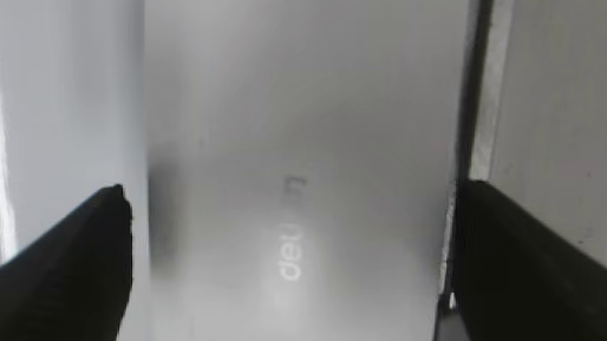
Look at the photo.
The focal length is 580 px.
<question>For this image, determine the depth of the eraser located at (305, 145). Measure in inches.</question>
<answer>5 inches</answer>
